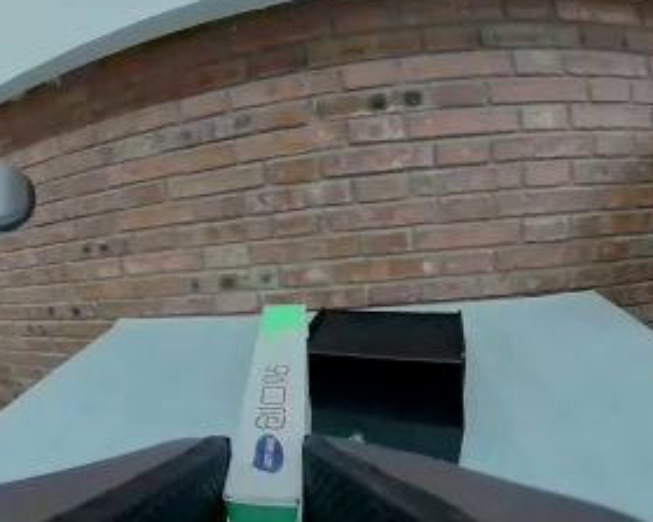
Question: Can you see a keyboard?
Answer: No

